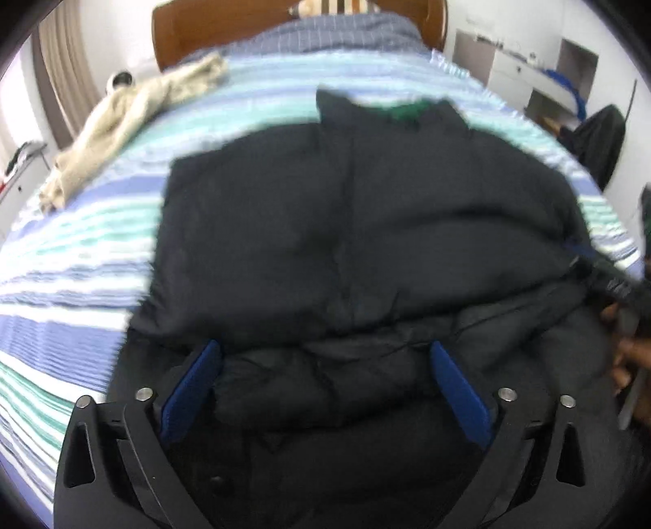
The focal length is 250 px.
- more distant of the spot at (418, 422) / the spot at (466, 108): the spot at (466, 108)
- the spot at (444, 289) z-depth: 113 mm
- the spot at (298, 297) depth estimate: 115 mm
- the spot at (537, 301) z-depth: 110 mm
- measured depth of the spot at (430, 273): 116 mm
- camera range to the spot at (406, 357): 107 mm
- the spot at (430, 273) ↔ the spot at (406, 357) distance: 42 mm
